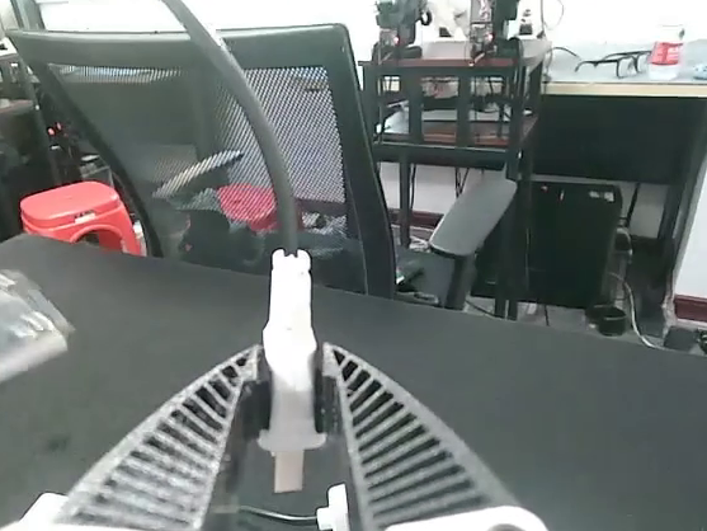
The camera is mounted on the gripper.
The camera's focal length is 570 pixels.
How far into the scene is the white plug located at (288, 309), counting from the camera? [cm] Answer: ~12.4 centimetres
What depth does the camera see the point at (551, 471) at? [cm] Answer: ~34.2 centimetres
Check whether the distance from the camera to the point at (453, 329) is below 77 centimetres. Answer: Yes
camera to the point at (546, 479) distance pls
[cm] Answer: ~33.8 centimetres
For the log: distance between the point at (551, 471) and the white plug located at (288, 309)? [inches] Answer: ~10.9 inches
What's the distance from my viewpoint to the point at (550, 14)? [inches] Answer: ~54.0 inches
